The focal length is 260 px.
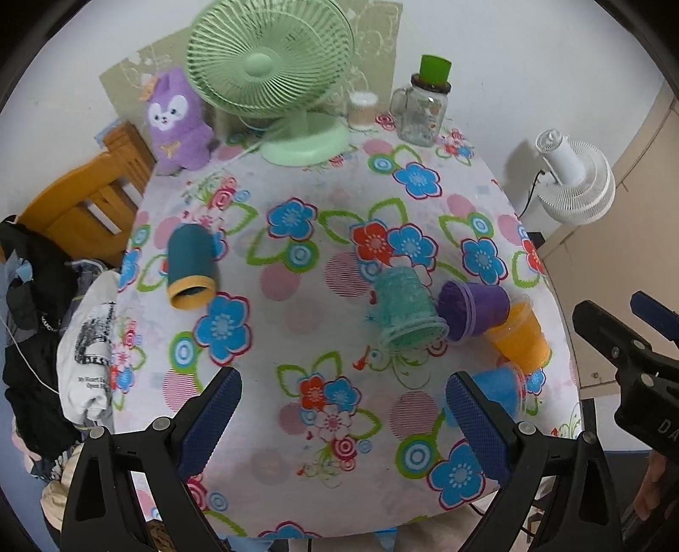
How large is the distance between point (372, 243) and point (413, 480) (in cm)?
31.1

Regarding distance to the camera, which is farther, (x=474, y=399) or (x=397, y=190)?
(x=397, y=190)

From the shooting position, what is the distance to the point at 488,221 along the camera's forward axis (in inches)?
14.67

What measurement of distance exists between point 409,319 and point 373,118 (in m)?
0.43

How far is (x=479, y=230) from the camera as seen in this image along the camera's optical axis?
1.198 ft

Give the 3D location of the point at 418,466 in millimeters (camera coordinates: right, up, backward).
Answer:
(89, -198, -247)

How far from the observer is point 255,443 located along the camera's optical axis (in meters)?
0.26

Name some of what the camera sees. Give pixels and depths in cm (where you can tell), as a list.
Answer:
- light teal cup (405, 306): 25.3 cm
- green desk fan (271, 76): 21.7 cm
- purple cup (478, 307): 24.3 cm
- wooden chair (85, 204)
- orange cup (520, 335): 24.4 cm
- purple plush toy (178, 123): 32.3 cm

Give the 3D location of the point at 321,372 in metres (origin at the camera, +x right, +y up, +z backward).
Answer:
(-0.024, -0.087, -0.290)

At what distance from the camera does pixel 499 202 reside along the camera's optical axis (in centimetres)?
39.2

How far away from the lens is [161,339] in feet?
0.98

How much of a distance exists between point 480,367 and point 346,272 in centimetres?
21.2

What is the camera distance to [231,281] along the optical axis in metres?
0.33

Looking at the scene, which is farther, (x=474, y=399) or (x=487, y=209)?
(x=487, y=209)

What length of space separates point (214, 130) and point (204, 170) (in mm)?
123

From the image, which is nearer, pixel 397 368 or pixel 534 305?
pixel 397 368

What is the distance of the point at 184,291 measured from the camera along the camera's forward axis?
314 millimetres

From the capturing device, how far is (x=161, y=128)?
1.041 ft
